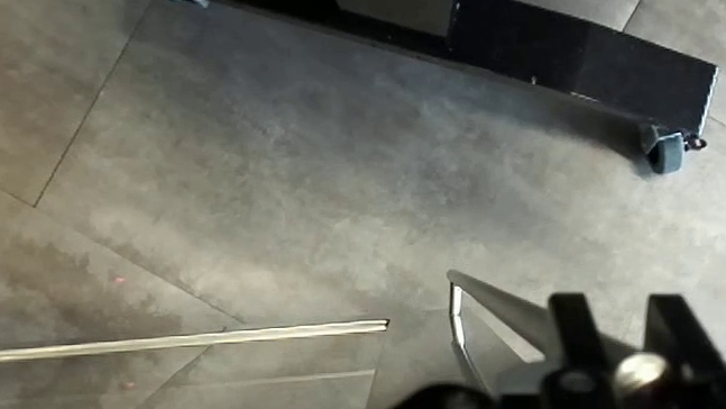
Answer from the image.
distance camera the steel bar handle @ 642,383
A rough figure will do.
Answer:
140 mm.
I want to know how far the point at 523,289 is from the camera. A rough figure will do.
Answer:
901 mm.
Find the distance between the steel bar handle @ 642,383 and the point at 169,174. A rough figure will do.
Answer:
834 mm.
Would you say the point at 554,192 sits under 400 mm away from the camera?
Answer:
No.
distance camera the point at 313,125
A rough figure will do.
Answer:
924 mm.
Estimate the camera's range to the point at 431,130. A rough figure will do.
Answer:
915 mm.
